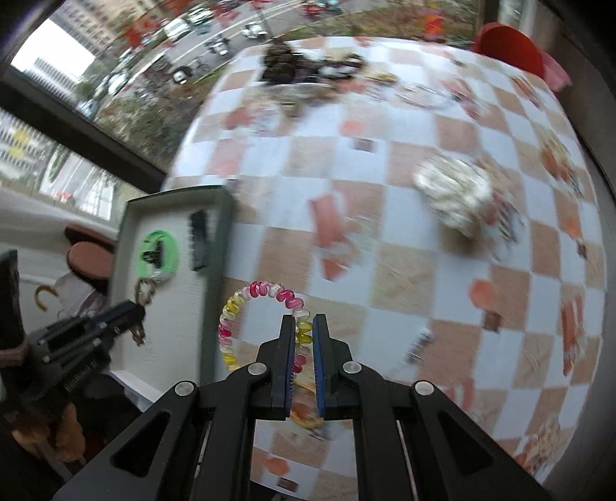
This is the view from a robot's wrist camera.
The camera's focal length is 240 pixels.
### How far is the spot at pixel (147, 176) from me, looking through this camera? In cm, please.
Maybe 63.9 cm.

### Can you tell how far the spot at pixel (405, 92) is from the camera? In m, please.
Looks like 0.257 m.

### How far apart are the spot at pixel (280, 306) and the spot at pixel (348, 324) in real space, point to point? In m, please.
They're about 0.073 m apart.

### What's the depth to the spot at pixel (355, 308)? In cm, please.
It's 22.7 cm away.

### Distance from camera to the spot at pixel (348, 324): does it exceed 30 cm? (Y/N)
N

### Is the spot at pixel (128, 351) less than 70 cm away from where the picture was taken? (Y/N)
Y

